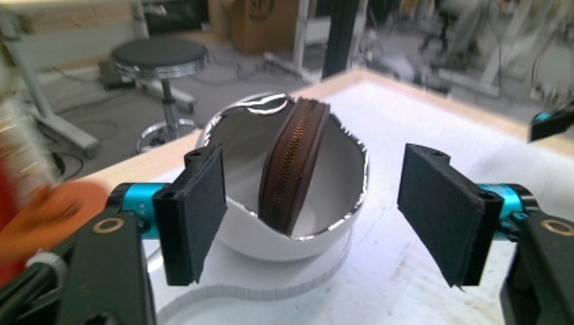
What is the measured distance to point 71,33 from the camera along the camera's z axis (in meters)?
1.313

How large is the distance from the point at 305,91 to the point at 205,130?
1.282ft

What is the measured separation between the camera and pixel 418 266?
0.837ft

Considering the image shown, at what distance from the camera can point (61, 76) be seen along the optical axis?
1.811 metres

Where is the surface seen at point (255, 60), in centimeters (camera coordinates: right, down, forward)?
(-24.4, -81.0, 234.2)

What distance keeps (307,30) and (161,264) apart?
2.147 metres

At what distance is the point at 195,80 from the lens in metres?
1.939

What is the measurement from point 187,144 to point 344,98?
28.4 centimetres

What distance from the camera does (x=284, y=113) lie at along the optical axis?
0.748ft

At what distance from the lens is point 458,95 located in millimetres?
2291

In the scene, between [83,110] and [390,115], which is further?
[83,110]

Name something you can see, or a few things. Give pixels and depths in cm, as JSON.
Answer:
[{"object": "brown zippered pouch", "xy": [291, 165], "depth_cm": 18.0}, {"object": "bowl", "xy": [301, 248], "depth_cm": 19.2}]

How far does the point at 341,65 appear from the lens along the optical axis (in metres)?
1.359

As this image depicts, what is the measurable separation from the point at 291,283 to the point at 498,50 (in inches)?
129.46

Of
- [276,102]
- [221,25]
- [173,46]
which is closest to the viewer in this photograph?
[276,102]

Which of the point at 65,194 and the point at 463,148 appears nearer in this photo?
the point at 65,194

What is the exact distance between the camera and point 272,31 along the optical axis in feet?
7.750

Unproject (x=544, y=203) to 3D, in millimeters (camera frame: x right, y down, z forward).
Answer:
(301, 49, 337)
